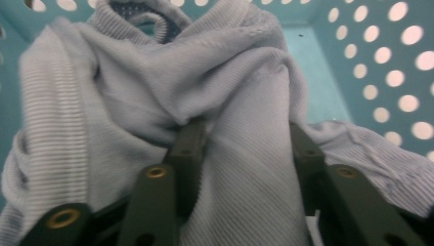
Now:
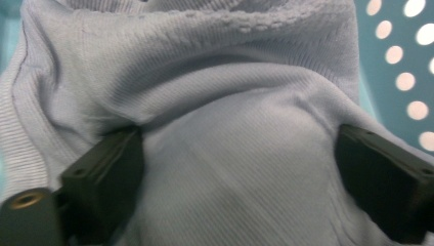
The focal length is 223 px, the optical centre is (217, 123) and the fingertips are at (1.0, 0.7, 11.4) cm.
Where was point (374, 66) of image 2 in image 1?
[335, 61]
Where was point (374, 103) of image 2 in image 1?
[338, 90]
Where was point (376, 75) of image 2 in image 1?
[338, 67]
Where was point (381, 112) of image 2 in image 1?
[345, 96]
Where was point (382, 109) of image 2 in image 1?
[345, 94]
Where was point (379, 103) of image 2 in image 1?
[342, 90]
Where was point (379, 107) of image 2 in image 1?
[342, 93]
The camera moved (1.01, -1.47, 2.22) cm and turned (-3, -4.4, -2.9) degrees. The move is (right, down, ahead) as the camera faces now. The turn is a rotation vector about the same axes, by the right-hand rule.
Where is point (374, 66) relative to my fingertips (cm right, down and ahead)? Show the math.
Same point in image 1: (335, 61)
Lens distortion: small
With the camera's turn undone = (335, 61) rotated by (3, 4.4, 2.9) degrees = (364, 52)
Shift in y = 52 - 66 = -14 px
Pixels from centre = 52 - 123 = -71 px
Depth = (focal length * move down - pixels from centre * move ahead) / shift = (223 * (-1.47) - (-71) * 2.22) / (-14) = (-327.81 - (-157.62)) / (-14) = -170.19 / (-14) = 12.2 cm
Right of the camera = (x - centre x) * depth / focal length = (374 - 217) * 12.2 / 223 = 8.6 cm
Down from the camera = (y - centre y) * depth / focal length = (66 - 123) * 12.2 / 223 = -3.1 cm
From the fingertips = (right, down, depth) - fingertips = (8.6, -3.1, 12.2) - (1.0, 0.7, 11.4) = (7.6, -3.8, 0.8) cm
Between the fingers? no
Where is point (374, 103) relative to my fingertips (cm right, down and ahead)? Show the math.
Same point in image 1: (338, 90)
Lens distortion: small
With the camera's turn undone = (338, 90) rotated by (3, 4.4, 2.9) degrees = (364, 83)
Shift in y = 83 - 103 = -20 px
Pixels from centre = 83 - 123 = -40 px
Depth = (focal length * move down - pixels from centre * move ahead) / shift = (223 * (-1.47) - (-40) * 2.22) / (-20) = (-327.81 - (-88.8)) / (-20) = -239.01 / (-20) = 12.0 cm
Right of the camera = (x - centre x) * depth / focal length = (374 - 217) * 12.0 / 223 = 8.4 cm
Down from the camera = (y - centre y) * depth / focal length = (103 - 123) * 12.0 / 223 = -1.1 cm
From the fingertips = (right, down, depth) - fingertips = (8.4, -1.1, 12.0) - (1.0, 0.7, 11.4) = (7.4, -1.8, 0.6) cm
Between the fingers? no
